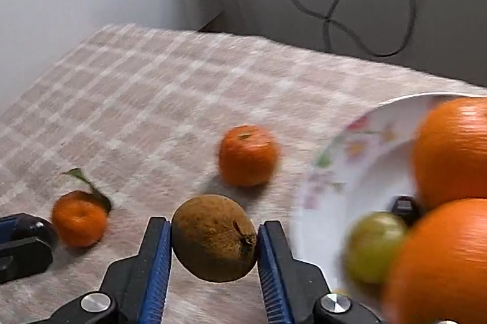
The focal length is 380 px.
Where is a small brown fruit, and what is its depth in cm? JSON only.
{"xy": [212, 230], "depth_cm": 11.5}
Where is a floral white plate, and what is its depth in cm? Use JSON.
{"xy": [364, 166], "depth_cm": 20.6}
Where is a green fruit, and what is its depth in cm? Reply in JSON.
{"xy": [374, 239], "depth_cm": 15.4}
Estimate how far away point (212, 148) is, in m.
0.279
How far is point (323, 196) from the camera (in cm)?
19.1
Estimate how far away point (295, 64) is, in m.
0.332
